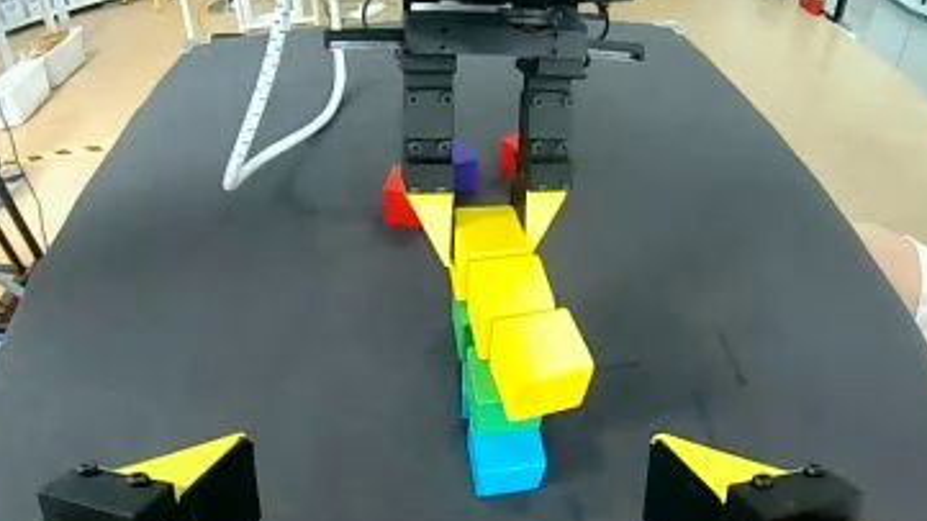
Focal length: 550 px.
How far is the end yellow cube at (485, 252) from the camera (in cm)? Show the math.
Real span ≈ 3.3 cm
Edge pixels: (453, 252), (530, 252)
Apparent span = 530 - 453 = 77 px
Depth = focal length · real span / apparent span = 550 · 3.3 / 77 = 23.6 cm
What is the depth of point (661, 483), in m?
0.096
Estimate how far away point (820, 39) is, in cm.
297.6
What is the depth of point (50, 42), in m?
2.370
